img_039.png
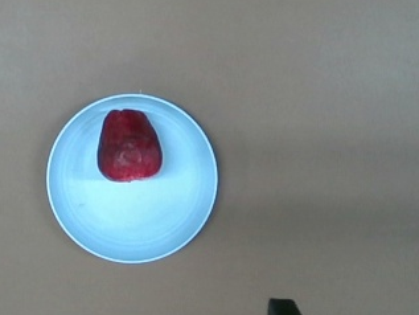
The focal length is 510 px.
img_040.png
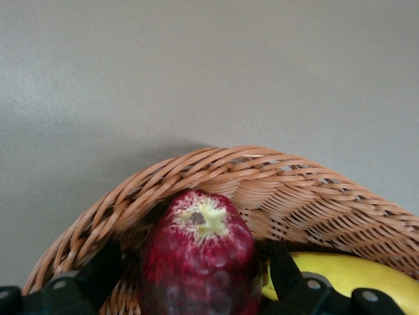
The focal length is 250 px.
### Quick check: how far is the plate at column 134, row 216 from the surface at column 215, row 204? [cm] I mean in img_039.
10.1

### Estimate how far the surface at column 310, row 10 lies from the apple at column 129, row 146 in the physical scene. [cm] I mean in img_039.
27.8

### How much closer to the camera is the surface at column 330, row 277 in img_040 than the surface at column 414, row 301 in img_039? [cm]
52.6

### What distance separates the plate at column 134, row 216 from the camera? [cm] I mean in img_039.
61.5

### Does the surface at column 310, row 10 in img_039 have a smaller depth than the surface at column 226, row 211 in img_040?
no

